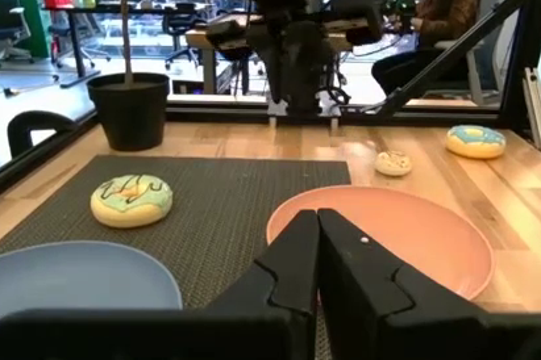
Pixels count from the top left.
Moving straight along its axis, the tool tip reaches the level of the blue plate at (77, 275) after 17.9 cm.
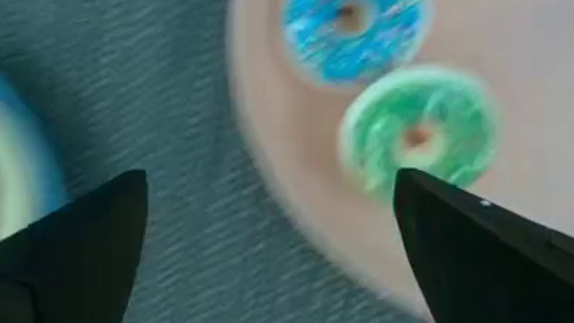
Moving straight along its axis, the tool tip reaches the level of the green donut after 2.8 cm.
